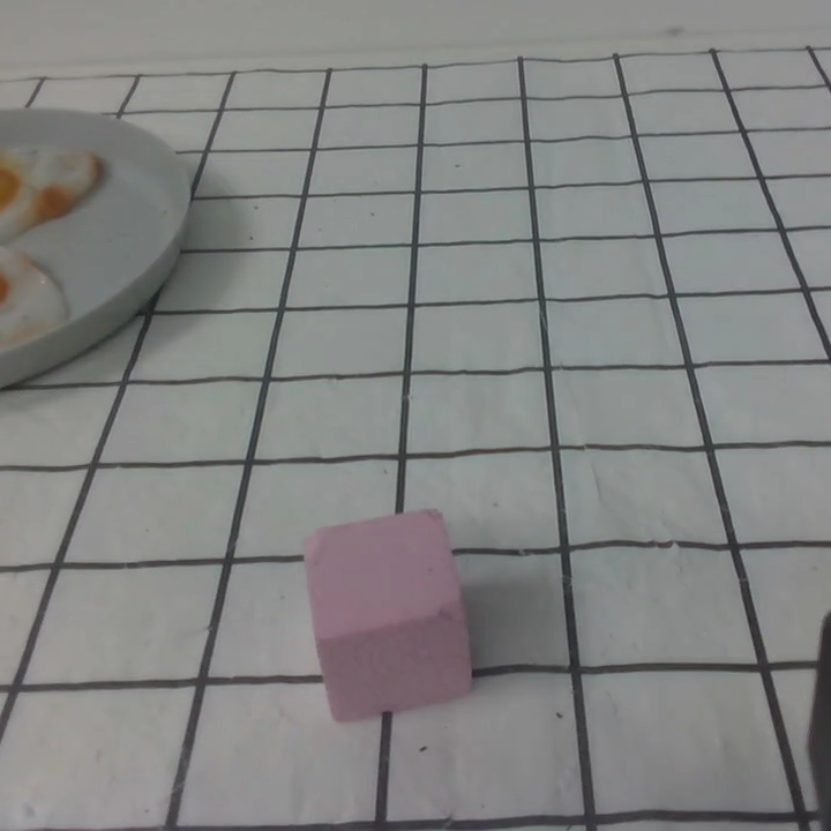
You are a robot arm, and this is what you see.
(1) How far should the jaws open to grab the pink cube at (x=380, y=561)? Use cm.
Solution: Width-wise, the pink cube at (x=380, y=561) comes in at 3.4 centimeters.
